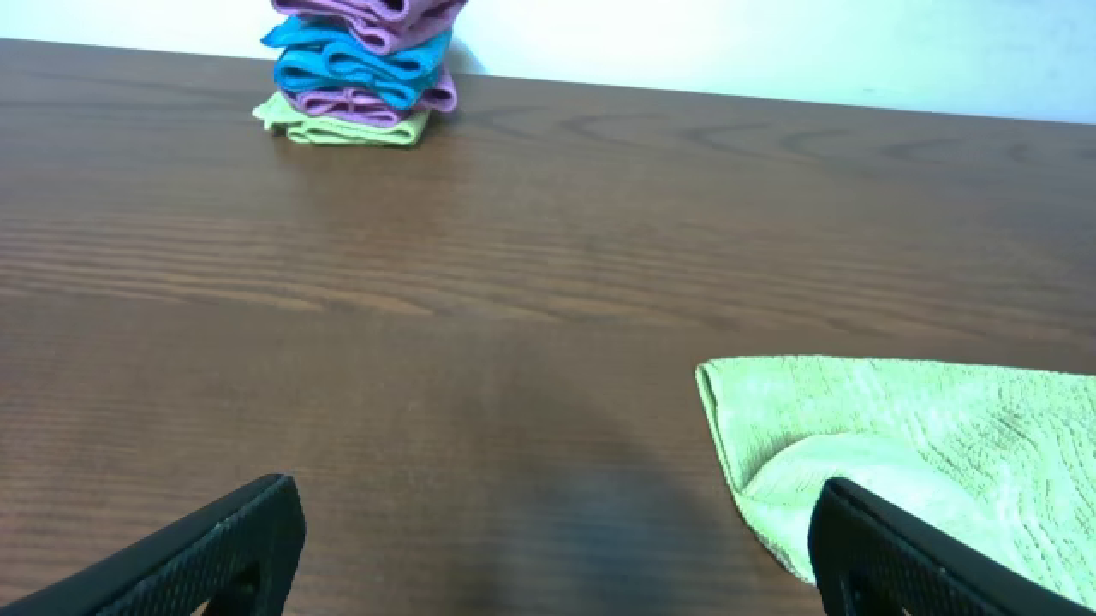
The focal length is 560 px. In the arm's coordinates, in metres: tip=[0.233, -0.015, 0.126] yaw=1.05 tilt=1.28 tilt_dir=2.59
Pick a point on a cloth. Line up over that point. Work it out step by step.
Cloth: pixel (321, 130)
Going straight down, the gripper lands: below the image
Offset right in the image ≈ -0.173 m
Offset up in the image ≈ 0.369 m
Image right, in the arm's axes = (cos(yaw), sin(yaw)) = (cos(1.05), sin(1.05)) = (0.498, 0.867)
Image up, in the arm's axes = (-sin(yaw), cos(yaw)) = (-0.867, 0.498)
Move = offset right * image right + offset up * image up = -0.173 * (0.498, 0.867) + 0.369 * (-0.867, 0.498) = (-0.406, 0.034) m
Target = tip + move = (0.233, -0.015) + (-0.406, 0.034) = (-0.173, 0.019) m
Length of the move = sqrt((-0.406)^2 + 0.034^2) = 0.407 m
Lined up before moving (within 0.02 m)? 0.407 >= 0.02, so no
